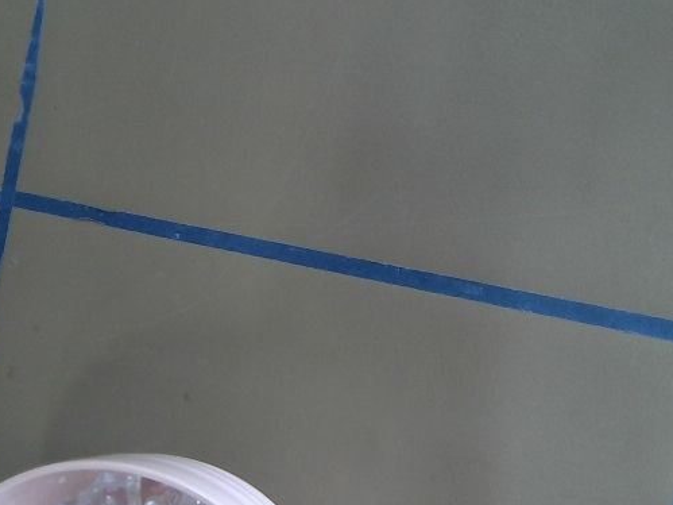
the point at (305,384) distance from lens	34.2 centimetres
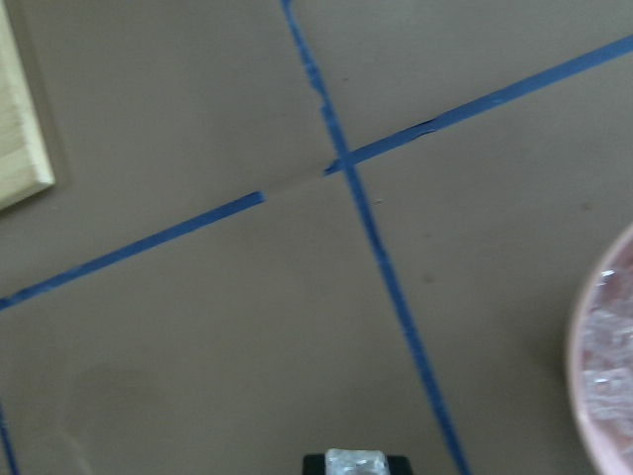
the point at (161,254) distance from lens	38.6 centimetres
